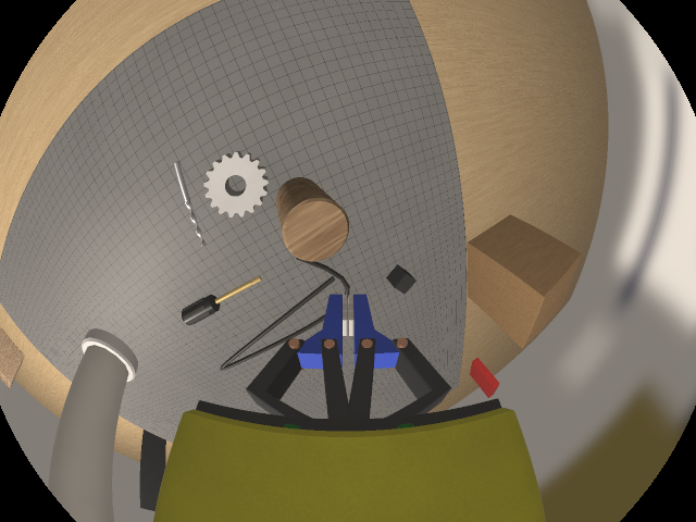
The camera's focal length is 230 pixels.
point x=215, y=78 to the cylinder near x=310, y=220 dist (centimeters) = 13.9
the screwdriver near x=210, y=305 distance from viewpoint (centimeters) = 19.0
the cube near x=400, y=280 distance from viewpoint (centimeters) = 24.8
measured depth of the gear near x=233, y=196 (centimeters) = 15.3
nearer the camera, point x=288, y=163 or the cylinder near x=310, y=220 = cylinder near x=310, y=220
